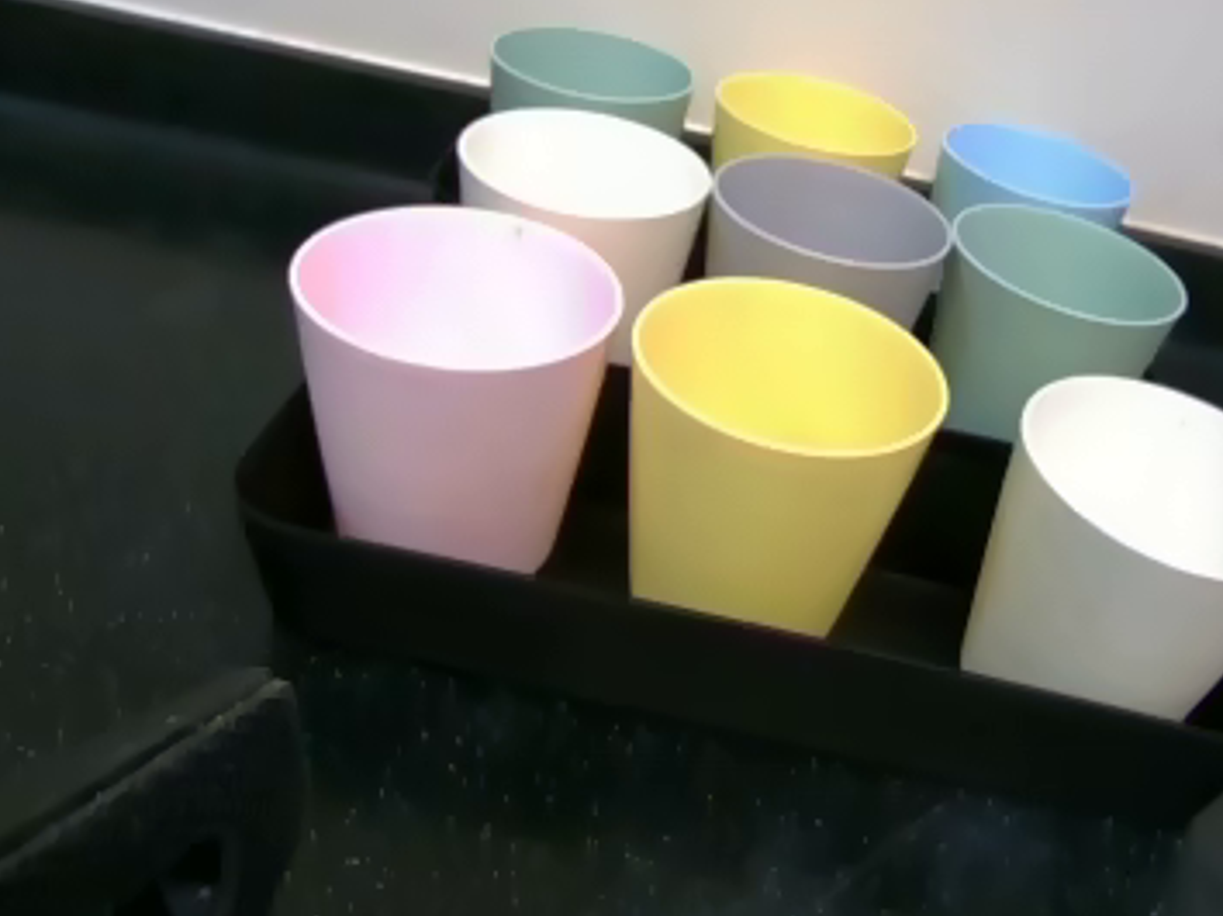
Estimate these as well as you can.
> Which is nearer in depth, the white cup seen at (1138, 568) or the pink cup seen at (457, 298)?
The white cup.
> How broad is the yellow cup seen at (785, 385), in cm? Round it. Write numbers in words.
Seven centimetres.
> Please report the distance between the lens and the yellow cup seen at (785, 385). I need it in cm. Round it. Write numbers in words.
Thirty centimetres.
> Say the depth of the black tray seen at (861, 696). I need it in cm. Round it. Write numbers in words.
Twenty-seven centimetres.
